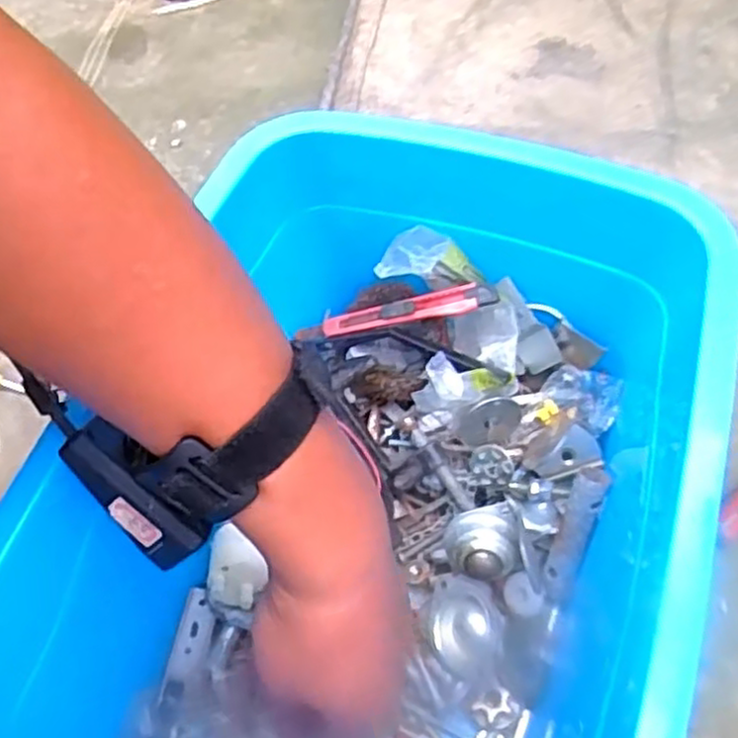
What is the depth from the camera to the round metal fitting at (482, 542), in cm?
46.4
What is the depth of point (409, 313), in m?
0.475
